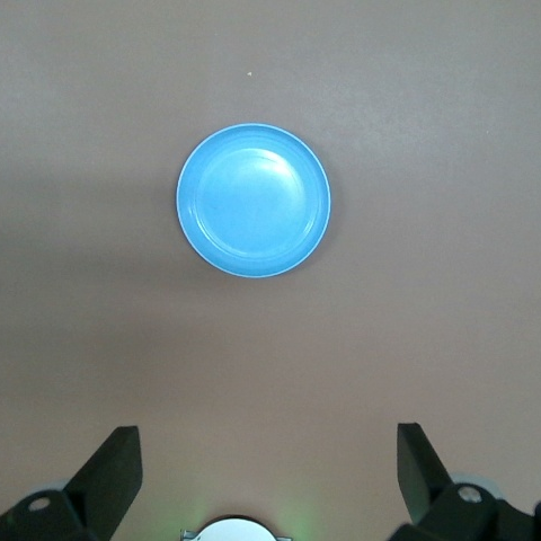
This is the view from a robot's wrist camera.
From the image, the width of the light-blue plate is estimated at 0.197 m.
